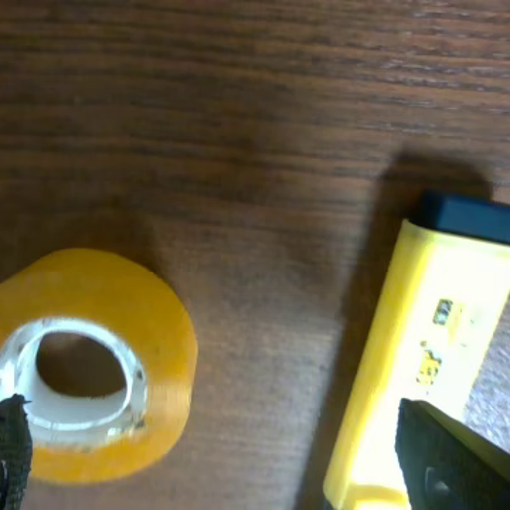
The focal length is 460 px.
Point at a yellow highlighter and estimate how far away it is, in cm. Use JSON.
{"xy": [458, 252], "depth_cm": 9.7}
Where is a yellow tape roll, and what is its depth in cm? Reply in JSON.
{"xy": [84, 292], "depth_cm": 9.9}
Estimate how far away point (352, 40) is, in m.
0.100
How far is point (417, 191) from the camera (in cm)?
10.7
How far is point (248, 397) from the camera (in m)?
0.123
